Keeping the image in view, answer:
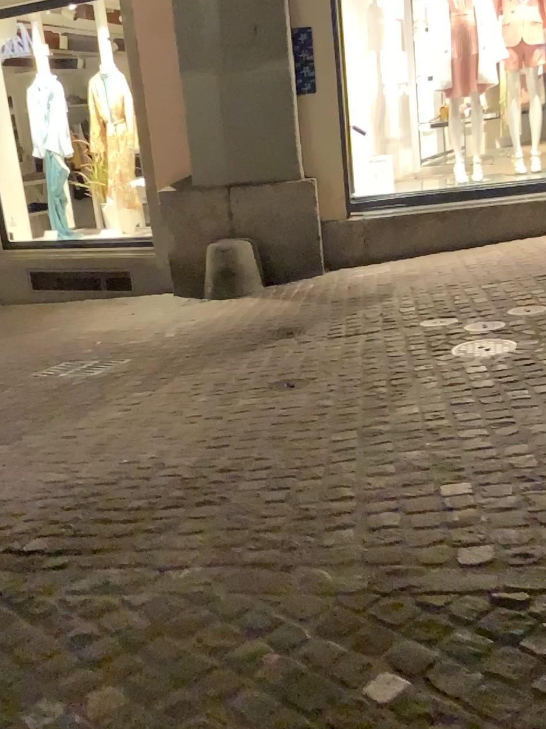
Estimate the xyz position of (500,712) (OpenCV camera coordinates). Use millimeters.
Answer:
(435, 663, 1776)

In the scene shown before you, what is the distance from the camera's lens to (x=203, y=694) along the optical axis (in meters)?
1.98

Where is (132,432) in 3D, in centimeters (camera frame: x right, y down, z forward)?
(-58, 28, 388)

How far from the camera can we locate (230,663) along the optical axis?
2072 mm

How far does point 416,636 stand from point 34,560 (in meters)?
1.21

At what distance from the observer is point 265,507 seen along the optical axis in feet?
9.34

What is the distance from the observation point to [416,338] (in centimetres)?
468

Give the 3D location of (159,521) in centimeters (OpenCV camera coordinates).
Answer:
(-35, 48, 288)

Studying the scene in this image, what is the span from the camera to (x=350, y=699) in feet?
6.19

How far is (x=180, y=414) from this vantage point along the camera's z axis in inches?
158

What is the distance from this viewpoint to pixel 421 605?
2169 millimetres

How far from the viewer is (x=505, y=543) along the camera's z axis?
2398mm

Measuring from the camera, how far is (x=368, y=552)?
2.47 meters
